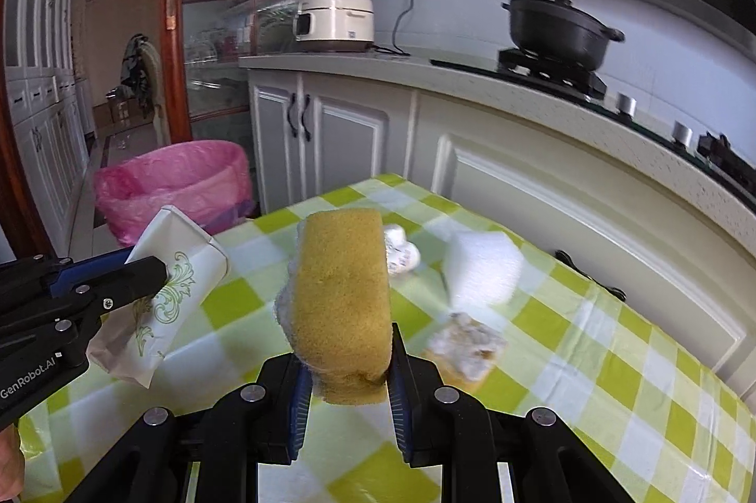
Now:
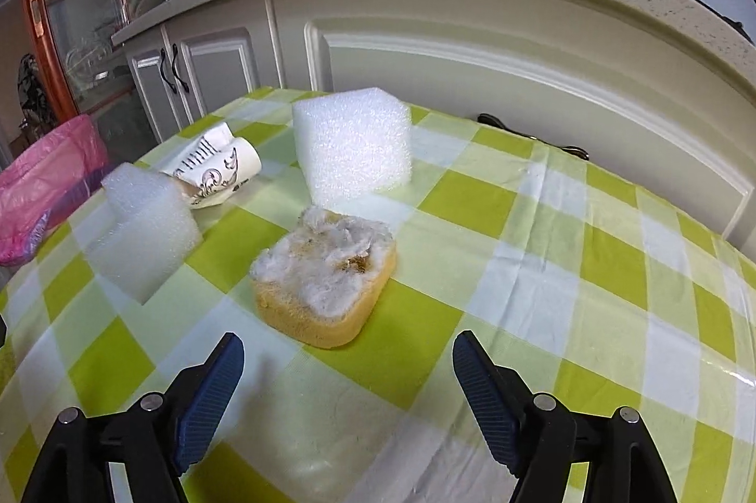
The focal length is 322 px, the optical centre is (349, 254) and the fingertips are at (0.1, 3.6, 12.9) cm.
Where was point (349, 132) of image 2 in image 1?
[489, 268]
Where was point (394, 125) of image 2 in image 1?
[513, 268]
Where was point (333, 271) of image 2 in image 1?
[472, 355]
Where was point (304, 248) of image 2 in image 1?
[455, 337]
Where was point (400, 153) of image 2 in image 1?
[510, 285]
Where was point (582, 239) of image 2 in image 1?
[603, 360]
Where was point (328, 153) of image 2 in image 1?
[473, 278]
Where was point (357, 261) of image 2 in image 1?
[485, 352]
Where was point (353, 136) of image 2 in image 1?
[490, 271]
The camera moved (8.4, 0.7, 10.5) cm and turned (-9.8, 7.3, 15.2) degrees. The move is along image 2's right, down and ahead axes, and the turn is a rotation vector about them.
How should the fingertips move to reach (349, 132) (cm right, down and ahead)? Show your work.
Match in image 1: (489, 268)
Lens distortion: too large to triangulate
Depth by eye ≈ 17.5 cm
Right of the camera ≈ 0.0 cm
Down from the camera ≈ -7.0 cm
Offset = (right, down, depth) − fingertips = (0.0, -7.0, 17.5) − (0.1, 3.6, 12.9) = (-0.1, -10.6, 4.6) cm
Between the fingers? no
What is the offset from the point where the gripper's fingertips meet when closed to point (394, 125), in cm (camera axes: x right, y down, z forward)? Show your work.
Match in image 1: (513, 268)
Lens distortion: too large to triangulate
Depth by eye ≈ 18.0 cm
Right of the camera ≈ 2.7 cm
Down from the camera ≈ -7.7 cm
Offset = (right, down, depth) − fingertips = (2.7, -7.7, 18.0) − (0.1, 3.6, 12.9) = (2.6, -11.3, 5.1) cm
Between the fingers? no
